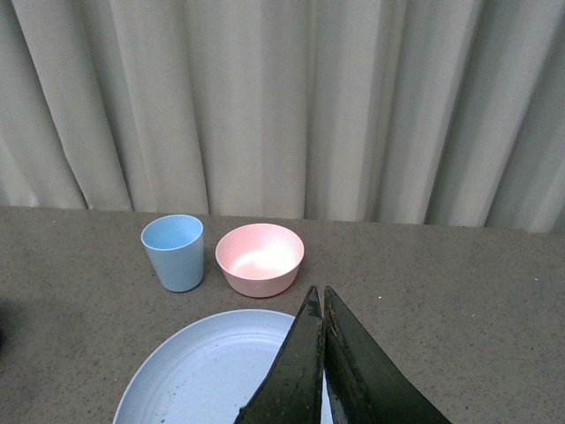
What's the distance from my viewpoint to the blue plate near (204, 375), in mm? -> 363 millimetres.
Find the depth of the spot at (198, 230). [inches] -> 18.4 inches.
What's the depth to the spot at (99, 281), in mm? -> 492 millimetres.
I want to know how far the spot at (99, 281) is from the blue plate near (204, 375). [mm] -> 231 millimetres.
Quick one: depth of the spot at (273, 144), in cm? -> 54.4 centimetres.
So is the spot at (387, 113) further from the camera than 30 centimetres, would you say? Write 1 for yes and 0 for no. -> 1
